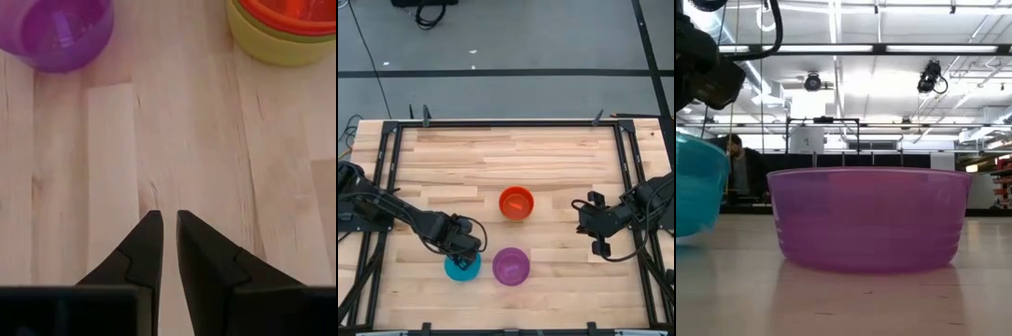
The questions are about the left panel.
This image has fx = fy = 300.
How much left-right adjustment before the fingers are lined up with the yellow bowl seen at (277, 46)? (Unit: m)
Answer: 0.091 meters to the right to line up with the yellow bowl seen at (277, 46).
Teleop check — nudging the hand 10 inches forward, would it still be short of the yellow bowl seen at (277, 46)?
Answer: No.
